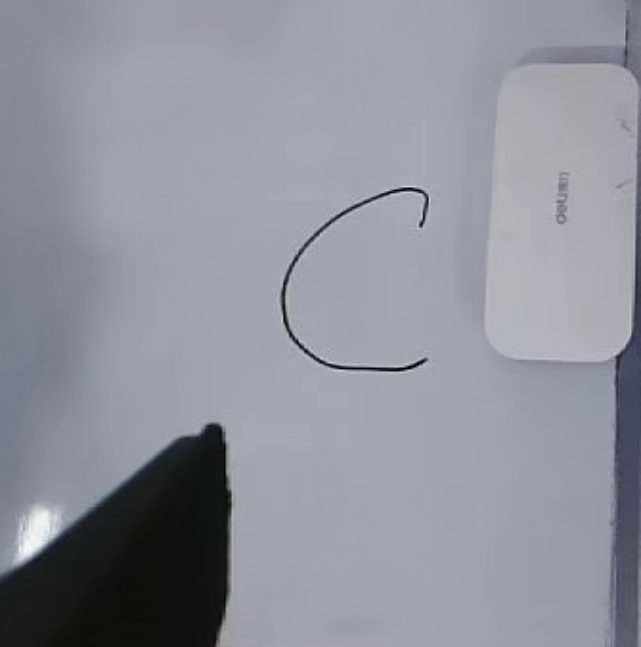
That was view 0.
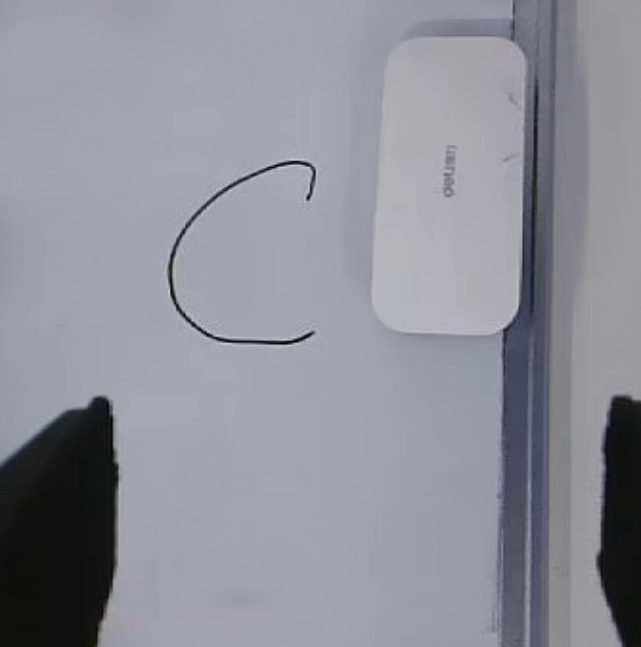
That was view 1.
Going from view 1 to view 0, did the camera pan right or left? left
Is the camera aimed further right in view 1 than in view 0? yes
